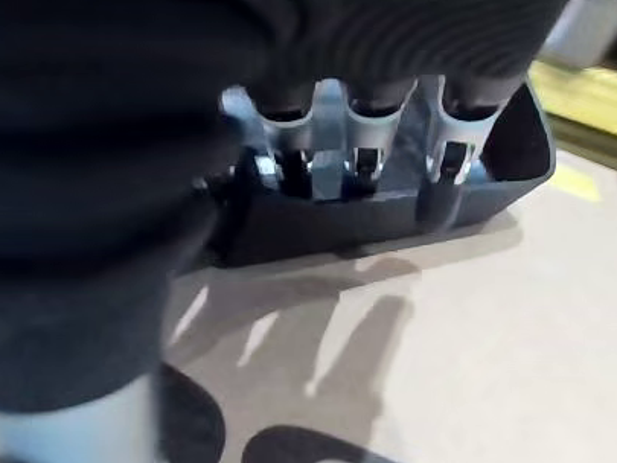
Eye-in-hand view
- Which sits further from the lens, the spot at (229, 130) or the spot at (290, 162)?
- the spot at (290, 162)
- Say which is nearer to the lens: the spot at (395, 58) or the spot at (242, 31).
- the spot at (242, 31)
- Say the depth of the spot at (334, 25). No need to be exact. Say it as you would aloud.
- nine centimetres
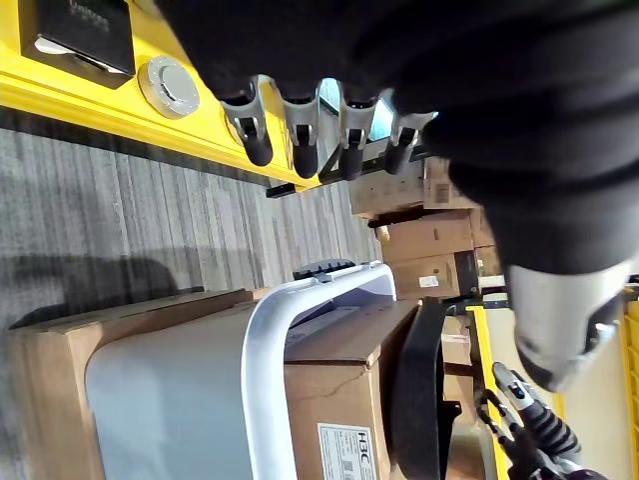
- Which sits further from the lens, the spot at (305, 227) or the spot at (581, 219)?
- the spot at (305, 227)
- Say which is nearer to the lens: the spot at (254, 260) or the spot at (620, 172).
- the spot at (620, 172)
- Say the depth of the spot at (539, 365). No need to be exact. Say it as you would aloud.
- thirteen centimetres
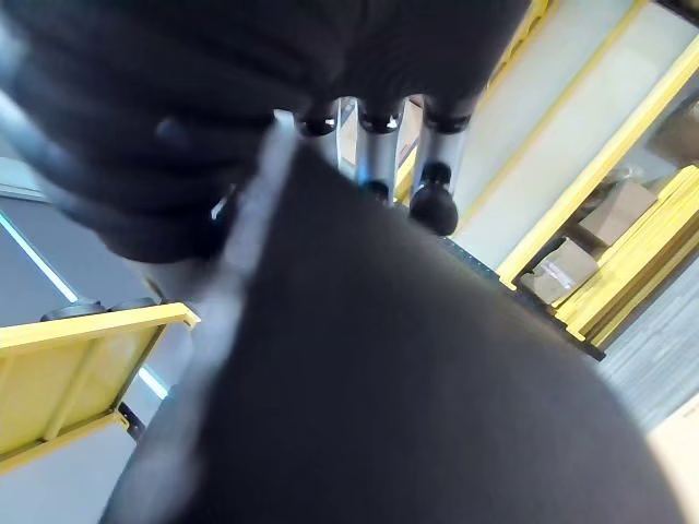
- Which sits further from the lens, the spot at (181, 293) or the spot at (211, 490)?
- the spot at (181, 293)
- Say which is nearer to the lens: the spot at (368, 500) or the spot at (190, 270).
- the spot at (368, 500)
- Say the depth of the spot at (240, 128). No need to be exact. Say it as you would aloud.
- seven centimetres
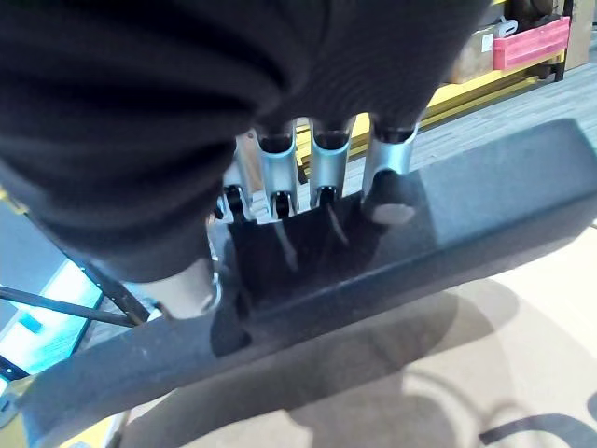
- Which sits further from the lens, the spot at (319, 249) or the spot at (502, 379)?
- the spot at (502, 379)
- Say which is nearer to the lens: the spot at (251, 14) or the spot at (544, 344).
- the spot at (251, 14)
- Say the depth of the spot at (357, 244). No need to be exact. Say it as you would aloud.
- twelve centimetres
